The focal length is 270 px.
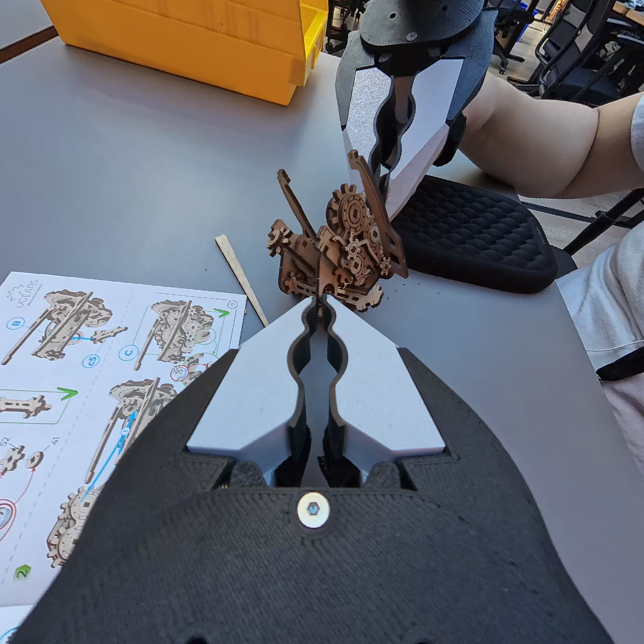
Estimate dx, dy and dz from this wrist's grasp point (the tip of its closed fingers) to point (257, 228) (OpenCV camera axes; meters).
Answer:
(-0.053, -0.064, 0.073)

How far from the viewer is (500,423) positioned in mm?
178

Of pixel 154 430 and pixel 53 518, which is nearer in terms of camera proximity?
pixel 154 430

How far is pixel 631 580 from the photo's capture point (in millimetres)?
145

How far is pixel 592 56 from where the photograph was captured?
6.257 feet

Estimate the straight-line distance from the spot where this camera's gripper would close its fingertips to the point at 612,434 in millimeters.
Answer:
228

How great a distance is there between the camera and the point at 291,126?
12.56 inches

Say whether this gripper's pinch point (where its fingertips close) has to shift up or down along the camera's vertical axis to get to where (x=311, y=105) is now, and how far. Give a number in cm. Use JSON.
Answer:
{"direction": "up", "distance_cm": 26.8}

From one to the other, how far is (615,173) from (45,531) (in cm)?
55.1

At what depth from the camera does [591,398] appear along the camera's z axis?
0.201m

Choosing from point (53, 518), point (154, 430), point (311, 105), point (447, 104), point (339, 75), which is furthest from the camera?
point (311, 105)

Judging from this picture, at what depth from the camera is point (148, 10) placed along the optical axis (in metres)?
0.277

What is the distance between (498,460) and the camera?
6.2 centimetres

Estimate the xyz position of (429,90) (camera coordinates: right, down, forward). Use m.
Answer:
(0.063, -0.136, 0.159)

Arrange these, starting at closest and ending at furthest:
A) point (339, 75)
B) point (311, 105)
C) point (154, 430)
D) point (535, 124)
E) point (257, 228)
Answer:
point (154, 430) < point (339, 75) < point (257, 228) < point (535, 124) < point (311, 105)

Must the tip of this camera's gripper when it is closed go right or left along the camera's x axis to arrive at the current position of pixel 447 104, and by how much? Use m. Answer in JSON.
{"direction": "right", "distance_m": 0.072}

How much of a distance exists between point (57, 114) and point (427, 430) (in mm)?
395

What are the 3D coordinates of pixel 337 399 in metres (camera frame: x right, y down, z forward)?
(0.004, 0.022, 0.077)

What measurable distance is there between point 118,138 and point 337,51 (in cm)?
325.3

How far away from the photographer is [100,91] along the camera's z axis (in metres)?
0.282

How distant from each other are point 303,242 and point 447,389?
106 mm

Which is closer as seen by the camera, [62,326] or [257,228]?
[62,326]

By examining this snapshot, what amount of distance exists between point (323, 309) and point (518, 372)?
171mm

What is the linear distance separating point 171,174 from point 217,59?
0.179 meters

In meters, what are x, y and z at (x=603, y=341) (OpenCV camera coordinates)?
(0.277, 0.019, 0.266)

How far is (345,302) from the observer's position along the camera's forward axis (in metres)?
0.157
